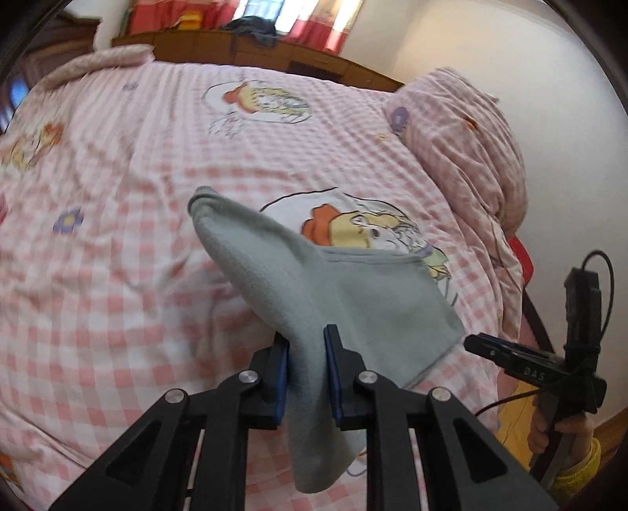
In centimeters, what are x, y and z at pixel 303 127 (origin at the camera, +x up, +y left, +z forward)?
(38.3, 0.1, 57.3)

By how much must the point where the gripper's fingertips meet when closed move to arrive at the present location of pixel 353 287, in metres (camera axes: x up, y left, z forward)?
(0.014, -0.054, 0.127)

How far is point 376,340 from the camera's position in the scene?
0.764 ft

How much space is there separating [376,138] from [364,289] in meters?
0.540

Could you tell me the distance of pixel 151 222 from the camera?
0.239 m

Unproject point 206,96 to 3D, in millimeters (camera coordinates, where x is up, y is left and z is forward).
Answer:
(495, 279, 520)

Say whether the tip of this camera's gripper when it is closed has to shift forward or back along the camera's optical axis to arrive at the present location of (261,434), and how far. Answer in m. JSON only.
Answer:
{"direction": "forward", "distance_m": 0.034}

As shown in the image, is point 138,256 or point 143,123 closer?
point 138,256

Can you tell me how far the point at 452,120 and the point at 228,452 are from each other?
74.2cm

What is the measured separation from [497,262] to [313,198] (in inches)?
18.22

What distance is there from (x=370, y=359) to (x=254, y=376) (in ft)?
0.560

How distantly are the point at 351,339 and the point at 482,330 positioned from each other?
0.286m

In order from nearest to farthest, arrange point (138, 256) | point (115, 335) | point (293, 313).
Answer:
point (293, 313) → point (115, 335) → point (138, 256)

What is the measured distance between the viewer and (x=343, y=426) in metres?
0.066

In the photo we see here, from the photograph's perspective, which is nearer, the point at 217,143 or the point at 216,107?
the point at 217,143

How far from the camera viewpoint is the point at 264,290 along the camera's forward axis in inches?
4.32

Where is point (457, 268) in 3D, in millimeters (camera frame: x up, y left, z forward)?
(0, -300, 401)

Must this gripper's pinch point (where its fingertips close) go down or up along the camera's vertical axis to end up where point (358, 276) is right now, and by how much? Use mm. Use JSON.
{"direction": "up", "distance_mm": 26}

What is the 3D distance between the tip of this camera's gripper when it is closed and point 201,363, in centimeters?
10.2

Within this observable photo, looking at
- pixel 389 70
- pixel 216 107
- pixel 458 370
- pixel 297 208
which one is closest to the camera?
pixel 458 370

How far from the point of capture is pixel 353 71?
1.822 m

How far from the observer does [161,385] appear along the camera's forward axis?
0.151 m

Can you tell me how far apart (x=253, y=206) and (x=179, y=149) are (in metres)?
0.201

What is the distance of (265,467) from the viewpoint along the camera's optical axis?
0.156 meters

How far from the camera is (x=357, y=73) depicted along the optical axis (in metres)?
1.839

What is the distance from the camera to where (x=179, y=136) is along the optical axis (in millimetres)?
370
